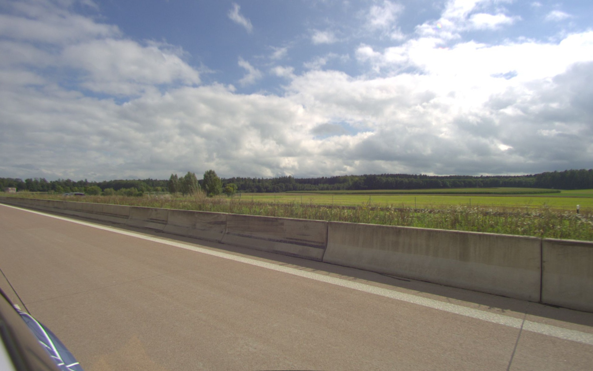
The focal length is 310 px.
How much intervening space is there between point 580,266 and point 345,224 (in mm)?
3442

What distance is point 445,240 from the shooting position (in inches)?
192

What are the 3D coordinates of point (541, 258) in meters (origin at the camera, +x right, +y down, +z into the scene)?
(3.32, 0.96, 4.10)

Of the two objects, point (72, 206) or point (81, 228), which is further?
point (72, 206)

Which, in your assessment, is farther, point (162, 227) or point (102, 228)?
point (102, 228)

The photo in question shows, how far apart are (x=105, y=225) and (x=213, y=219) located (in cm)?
732

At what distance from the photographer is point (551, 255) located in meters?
4.06

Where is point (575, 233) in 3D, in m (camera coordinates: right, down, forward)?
(3.89, 0.66, 4.22)

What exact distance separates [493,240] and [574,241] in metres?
0.88

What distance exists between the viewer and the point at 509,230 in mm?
4561

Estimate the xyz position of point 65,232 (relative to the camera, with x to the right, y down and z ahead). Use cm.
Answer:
(-833, 172, 1132)

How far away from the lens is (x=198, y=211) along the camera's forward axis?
32.3 feet

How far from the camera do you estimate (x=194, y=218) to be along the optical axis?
986 cm

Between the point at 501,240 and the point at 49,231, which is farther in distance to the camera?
the point at 49,231

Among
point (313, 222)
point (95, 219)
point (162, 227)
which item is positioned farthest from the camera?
point (95, 219)

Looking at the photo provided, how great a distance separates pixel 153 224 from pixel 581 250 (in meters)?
11.8

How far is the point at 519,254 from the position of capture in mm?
4254

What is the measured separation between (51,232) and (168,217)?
4.73 m

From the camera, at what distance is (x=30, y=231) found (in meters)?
11.8

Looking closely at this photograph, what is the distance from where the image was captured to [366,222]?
603 centimetres

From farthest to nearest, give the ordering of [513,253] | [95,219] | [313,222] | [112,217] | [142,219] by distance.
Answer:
[95,219]
[112,217]
[142,219]
[313,222]
[513,253]

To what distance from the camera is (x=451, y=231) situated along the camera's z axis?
483cm

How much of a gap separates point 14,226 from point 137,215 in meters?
5.98
